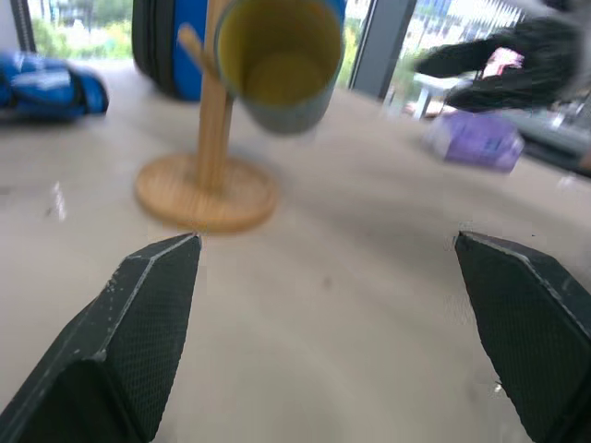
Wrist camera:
Prompt: Compute the norm of the vector from pixel x=544, y=356 to pixel x=307, y=278.
A: 119 millimetres
B: 76 millimetres
C: 186 millimetres
Response: C

Prompt: Please report the distance between the lens and pixel x=142, y=166.
A: 332 millimetres
B: 603 millimetres
C: 183 millimetres
Response: A

Prompt: Tell me the distance between pixel x=149, y=66 and pixel x=142, y=166.
A: 231 millimetres
B: 75 millimetres
C: 131 millimetres
Response: A

Prompt: Tell me the distance between the camera and pixel x=338, y=279.
A: 252 millimetres
B: 444 millimetres
C: 82 millimetres
D: 143 millimetres
Response: A

